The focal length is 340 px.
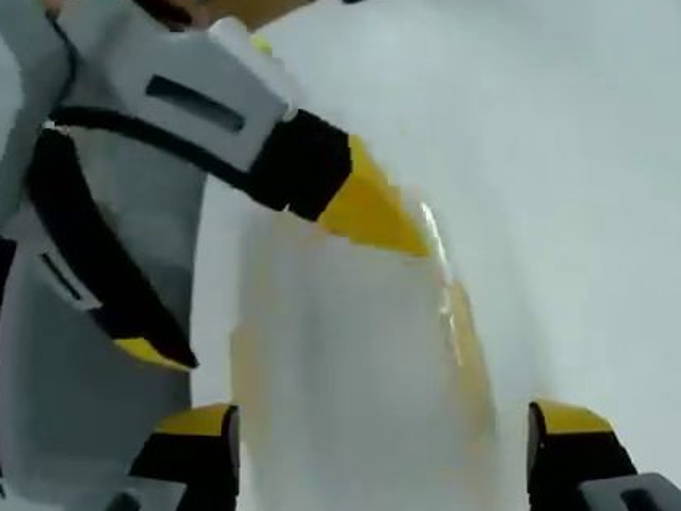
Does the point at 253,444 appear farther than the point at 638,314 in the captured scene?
Yes

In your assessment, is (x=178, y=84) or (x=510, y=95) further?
(x=510, y=95)

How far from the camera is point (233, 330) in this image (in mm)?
263

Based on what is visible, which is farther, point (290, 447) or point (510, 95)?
point (510, 95)

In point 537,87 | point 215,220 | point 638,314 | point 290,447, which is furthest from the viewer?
point 215,220

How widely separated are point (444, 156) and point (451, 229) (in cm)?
6.5

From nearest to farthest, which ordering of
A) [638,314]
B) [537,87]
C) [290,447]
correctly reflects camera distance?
[638,314] < [290,447] < [537,87]

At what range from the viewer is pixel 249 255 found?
28.6cm

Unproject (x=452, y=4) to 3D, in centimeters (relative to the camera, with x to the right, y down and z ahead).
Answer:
(13.6, -33.1, 33.7)

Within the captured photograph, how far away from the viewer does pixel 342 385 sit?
210mm

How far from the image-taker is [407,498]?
6.46 inches

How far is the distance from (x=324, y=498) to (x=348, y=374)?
9.1 cm

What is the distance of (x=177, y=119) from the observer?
0.220ft

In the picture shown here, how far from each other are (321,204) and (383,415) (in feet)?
0.515

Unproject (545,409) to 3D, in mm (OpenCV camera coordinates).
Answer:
(61, 48, 82)

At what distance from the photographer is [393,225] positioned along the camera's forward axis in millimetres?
95

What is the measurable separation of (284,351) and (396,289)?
9.2 cm

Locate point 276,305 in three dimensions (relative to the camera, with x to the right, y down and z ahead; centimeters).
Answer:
(-4.9, 3.8, 25.5)

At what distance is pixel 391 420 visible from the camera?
0.619 feet

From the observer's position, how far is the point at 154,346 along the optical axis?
13.7cm

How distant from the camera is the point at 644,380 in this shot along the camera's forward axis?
13.0cm

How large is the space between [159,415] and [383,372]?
0.208 metres

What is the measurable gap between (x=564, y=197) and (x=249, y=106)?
21.5 centimetres
